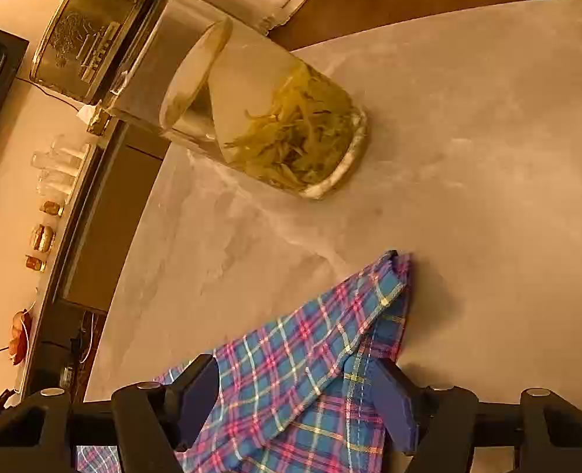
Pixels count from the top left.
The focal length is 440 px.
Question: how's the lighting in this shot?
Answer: It's fairly dim, with a warm yellowish-brown cast.

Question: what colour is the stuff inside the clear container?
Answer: It's a yellowish green.

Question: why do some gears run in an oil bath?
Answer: The oil cuts friction and wear and carries heat away from the teeth.

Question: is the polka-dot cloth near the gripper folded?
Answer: It's checked, not polka-dot, and yes, folded.

Question: What's the 3D distance the spot near x=562, y=199 to the surface at x=129, y=150?
Answer: approx 1243 millimetres

Question: Could you estimate how much farther the surface at x=48, y=191 is from the camera than the surface at x=330, y=98?
Answer: Just about 1111 millimetres.

